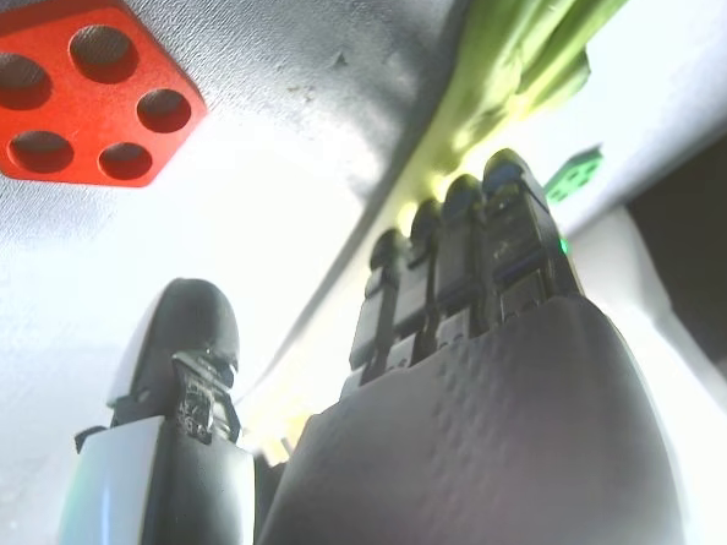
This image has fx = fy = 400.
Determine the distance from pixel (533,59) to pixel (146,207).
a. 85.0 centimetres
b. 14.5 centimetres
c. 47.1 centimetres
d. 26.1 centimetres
b
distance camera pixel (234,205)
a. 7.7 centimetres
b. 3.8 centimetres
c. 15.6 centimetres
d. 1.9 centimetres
c
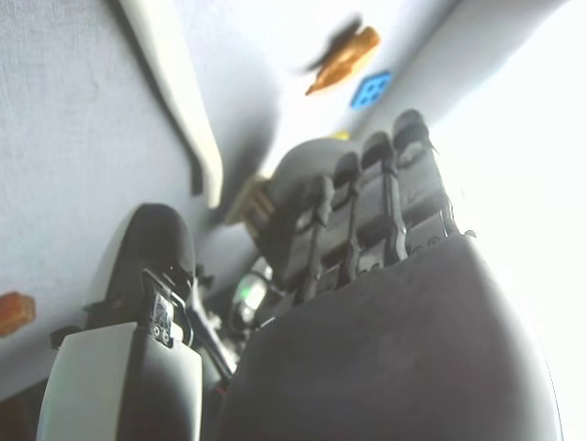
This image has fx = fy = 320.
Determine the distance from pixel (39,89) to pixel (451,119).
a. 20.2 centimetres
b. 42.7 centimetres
b
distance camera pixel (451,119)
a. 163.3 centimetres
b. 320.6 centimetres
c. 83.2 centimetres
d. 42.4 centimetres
d
